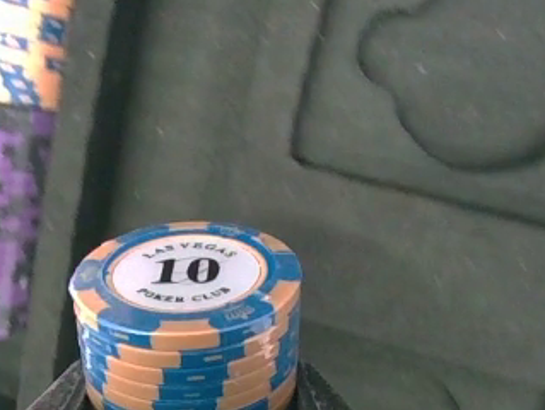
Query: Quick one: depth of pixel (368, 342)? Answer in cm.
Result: Roughly 19.3cm.
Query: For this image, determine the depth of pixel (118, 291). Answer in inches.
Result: Its depth is about 4.3in.
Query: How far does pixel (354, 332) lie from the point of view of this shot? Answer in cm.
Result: Around 19.1cm.
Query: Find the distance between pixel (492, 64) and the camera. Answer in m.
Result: Looks like 0.186m.
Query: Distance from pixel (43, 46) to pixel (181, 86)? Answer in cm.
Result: Around 4.0cm, point to point.
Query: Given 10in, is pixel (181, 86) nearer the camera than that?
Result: yes
